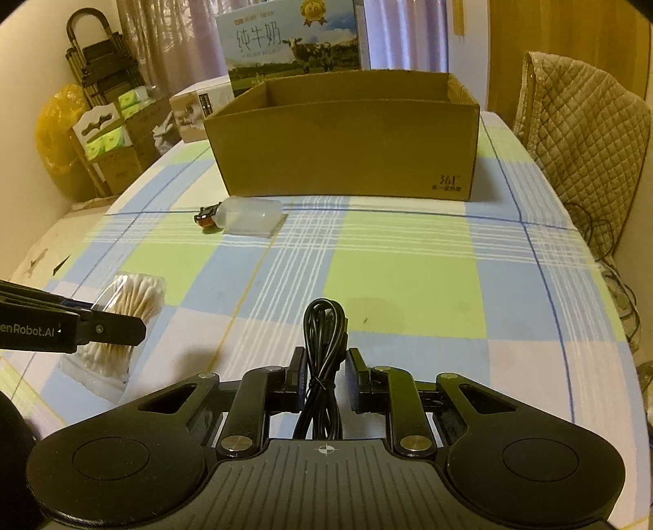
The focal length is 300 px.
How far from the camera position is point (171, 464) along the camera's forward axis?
46mm

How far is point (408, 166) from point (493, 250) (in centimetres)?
13.7

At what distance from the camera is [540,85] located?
0.436m

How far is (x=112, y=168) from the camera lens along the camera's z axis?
3.518ft

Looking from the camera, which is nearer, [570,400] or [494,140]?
[570,400]

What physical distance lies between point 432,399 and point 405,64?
1554mm

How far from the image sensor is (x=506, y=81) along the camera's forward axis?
510 millimetres

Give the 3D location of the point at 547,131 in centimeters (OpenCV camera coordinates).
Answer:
(51.1, -35.0, 50.8)

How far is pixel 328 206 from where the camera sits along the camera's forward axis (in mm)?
376

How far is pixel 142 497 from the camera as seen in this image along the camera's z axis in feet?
0.117

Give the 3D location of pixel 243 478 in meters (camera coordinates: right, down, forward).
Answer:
(-0.015, 0.036, 0.046)

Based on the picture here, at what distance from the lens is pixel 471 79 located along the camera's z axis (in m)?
0.699

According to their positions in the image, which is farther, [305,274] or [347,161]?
[347,161]

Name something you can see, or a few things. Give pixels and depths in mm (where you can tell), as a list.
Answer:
- milk carton [291,36]: 421 mm
- quilted cover [583,135]
- swab bag [130,297]: 178 mm

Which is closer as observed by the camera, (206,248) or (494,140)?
(206,248)

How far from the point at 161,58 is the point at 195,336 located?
1999 millimetres

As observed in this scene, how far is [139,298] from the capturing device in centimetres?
18.1

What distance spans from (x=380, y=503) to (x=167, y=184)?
23.97 inches
